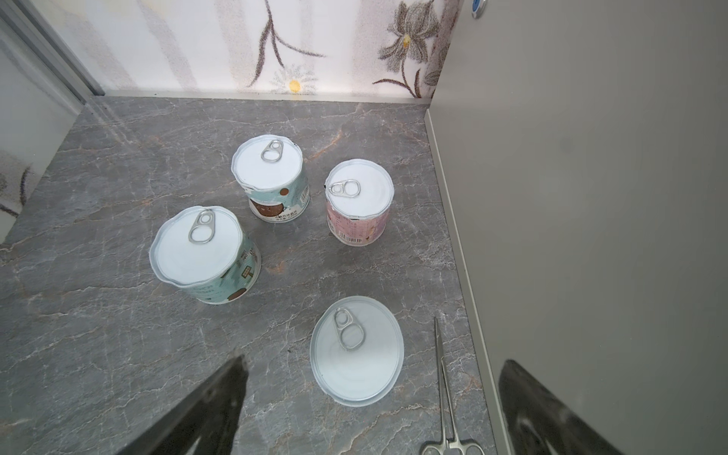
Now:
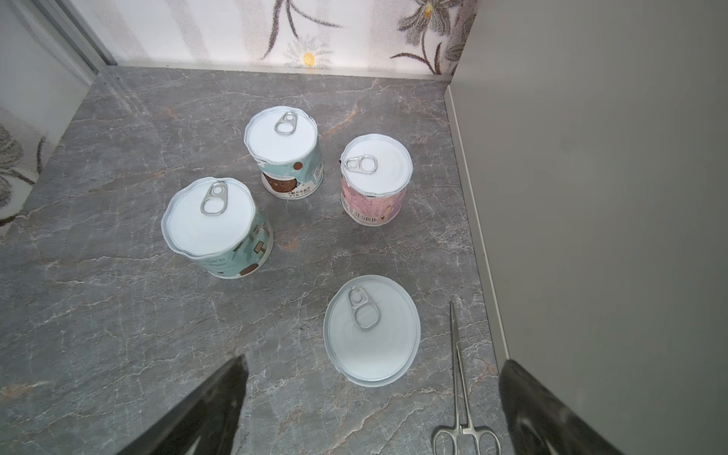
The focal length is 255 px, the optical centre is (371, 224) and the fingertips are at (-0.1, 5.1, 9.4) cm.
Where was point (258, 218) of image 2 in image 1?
[245, 244]
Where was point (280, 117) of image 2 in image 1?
[266, 145]
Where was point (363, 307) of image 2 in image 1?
[348, 327]
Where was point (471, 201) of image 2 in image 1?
[451, 218]
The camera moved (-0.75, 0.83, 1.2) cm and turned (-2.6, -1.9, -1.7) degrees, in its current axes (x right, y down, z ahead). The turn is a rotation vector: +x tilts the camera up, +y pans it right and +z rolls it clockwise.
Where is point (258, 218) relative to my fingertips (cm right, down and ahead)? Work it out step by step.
Match in image 1: (245, 244)
Lens distortion: small, but non-square pixels can throw off triangulation
Depth ~ 23.2 cm
Right of the camera = (x - centre x) * depth / focal length = (258 - 371) * 23.2 / 255 = -10.3 cm
Down from the camera = (y - centre y) * depth / focal length = (218 - 224) * 23.2 / 255 = -0.5 cm
From the fingertips = (right, down, depth) - fingertips = (-10.3, -0.5, 23.2) - (-0.1, 5.1, 9.4) = (-10.2, -5.6, 13.8) cm
Between the fingers? no
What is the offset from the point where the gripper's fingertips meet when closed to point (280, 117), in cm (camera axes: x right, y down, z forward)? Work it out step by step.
Match in image 1: (266, 145)
Lens distortion: small, but non-square pixels can throw off triangulation
Depth ~ 27.4 cm
Right of the camera ~ -9.9 cm
Down from the camera ~ -10.8 cm
From the fingertips = (right, down, depth) - fingertips = (-9.9, -10.8, 27.4) - (-0.1, 5.1, 9.4) = (-9.8, -15.9, 18.0) cm
Between the fingers? no
